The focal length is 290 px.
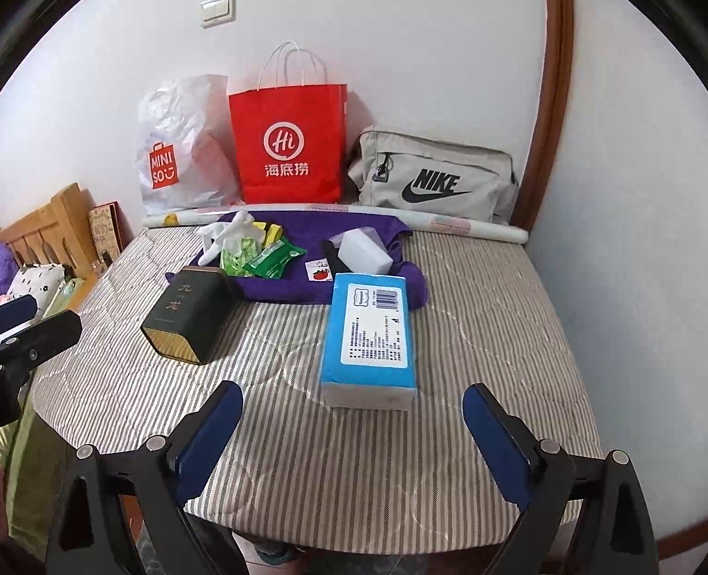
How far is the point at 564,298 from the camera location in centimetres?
53.8

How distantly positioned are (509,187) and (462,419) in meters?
0.524

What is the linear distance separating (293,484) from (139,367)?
0.863 ft

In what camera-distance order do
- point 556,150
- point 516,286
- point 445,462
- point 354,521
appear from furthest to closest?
point 556,150 → point 516,286 → point 445,462 → point 354,521

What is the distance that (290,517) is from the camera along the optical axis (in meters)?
0.196

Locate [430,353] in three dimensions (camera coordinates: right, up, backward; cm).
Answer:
(9.7, -8.2, -34.7)

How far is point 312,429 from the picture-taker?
0.268 m

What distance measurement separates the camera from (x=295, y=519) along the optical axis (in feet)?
0.640

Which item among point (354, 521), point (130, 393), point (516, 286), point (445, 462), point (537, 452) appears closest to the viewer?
point (537, 452)

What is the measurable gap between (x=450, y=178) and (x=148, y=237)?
2.256 feet

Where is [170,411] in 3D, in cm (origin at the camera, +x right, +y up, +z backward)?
(-21.7, -14.2, -26.4)

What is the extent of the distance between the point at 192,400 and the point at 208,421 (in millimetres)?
262

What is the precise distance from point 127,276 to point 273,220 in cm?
32.8

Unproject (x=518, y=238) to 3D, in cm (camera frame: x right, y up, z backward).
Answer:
(35.5, 11.0, -53.9)

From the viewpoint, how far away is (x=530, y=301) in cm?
42.8

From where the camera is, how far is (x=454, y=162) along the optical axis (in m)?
0.519

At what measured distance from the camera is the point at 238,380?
30.4cm

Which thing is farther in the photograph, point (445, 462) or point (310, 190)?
point (310, 190)

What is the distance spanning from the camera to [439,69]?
49.2 cm

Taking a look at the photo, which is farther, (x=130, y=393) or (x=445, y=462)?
(x=130, y=393)

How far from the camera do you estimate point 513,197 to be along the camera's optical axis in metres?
0.666

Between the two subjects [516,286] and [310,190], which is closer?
[516,286]

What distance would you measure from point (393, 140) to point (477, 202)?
0.699 feet
